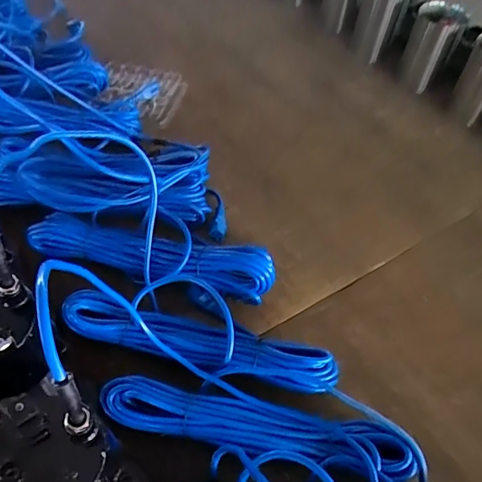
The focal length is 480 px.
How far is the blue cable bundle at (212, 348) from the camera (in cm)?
60.3
